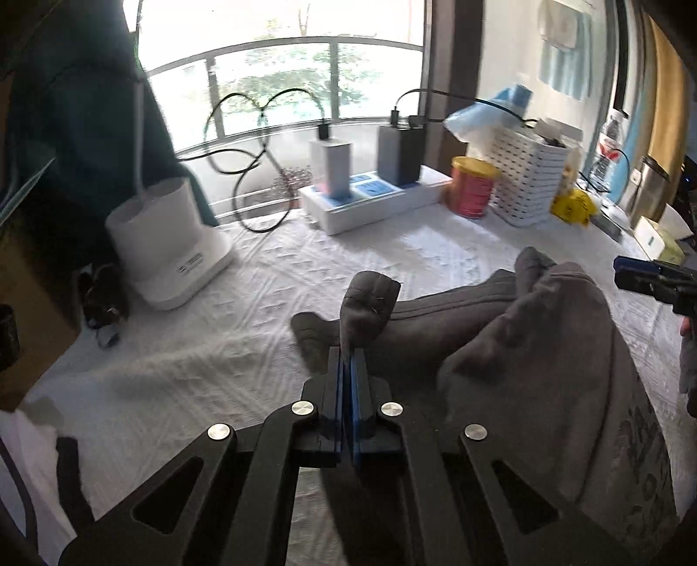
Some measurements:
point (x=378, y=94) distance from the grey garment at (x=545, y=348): 80.2 inches
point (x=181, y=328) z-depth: 6.9 inches
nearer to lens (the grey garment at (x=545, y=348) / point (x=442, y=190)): the grey garment at (x=545, y=348)
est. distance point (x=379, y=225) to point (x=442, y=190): 4.2 inches
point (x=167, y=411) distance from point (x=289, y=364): 3.5 inches
